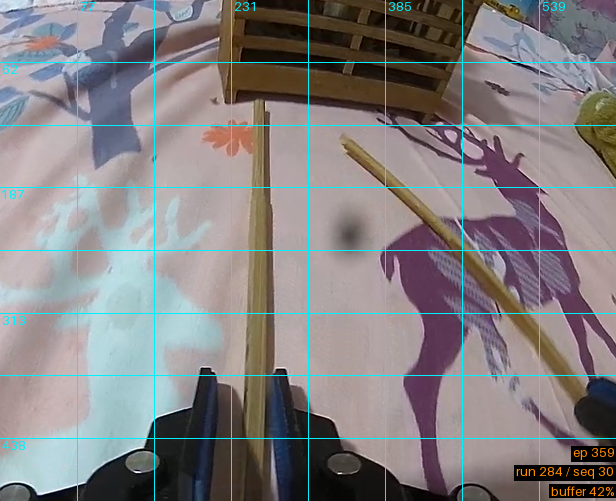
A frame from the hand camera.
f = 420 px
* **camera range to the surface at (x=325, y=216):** 184 millimeters
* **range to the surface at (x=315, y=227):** 178 millimeters
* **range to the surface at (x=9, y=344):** 109 millimeters
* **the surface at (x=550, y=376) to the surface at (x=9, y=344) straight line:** 217 millimeters
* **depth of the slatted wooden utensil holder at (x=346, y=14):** 206 millimeters
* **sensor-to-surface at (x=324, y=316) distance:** 151 millimeters
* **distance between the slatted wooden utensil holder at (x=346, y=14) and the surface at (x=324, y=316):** 163 millimeters
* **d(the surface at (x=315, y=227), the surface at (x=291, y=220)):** 10 millimeters
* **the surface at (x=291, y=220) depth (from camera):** 177 millimeters
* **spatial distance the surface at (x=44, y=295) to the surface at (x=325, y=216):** 118 millimeters
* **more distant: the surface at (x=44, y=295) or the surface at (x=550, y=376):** the surface at (x=550, y=376)
